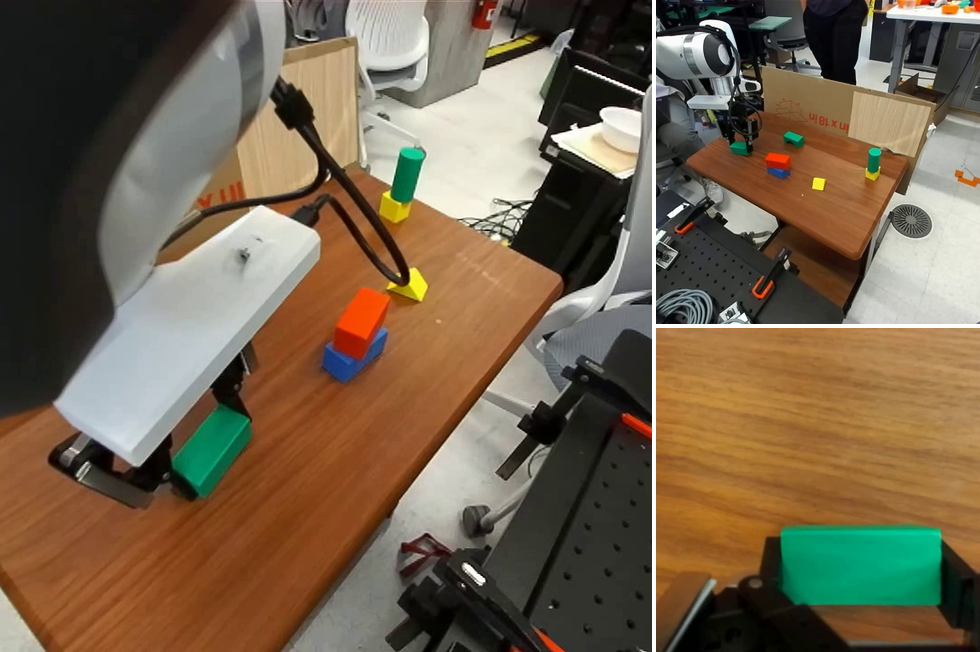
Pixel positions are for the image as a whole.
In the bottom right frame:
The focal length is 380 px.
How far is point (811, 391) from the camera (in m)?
0.18
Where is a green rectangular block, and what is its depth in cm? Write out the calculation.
Position in the image: (858, 560)
Opposite edges: (861, 605), (861, 525)
Apparent span = 605 − 525 = 80 px
Actual span ≈ 3.2 cm
Distance = focal length × actual span / apparent span = 380 × 3.2 / 80 = 15.2 cm
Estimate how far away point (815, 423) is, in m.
0.18
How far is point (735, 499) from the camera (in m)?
0.19
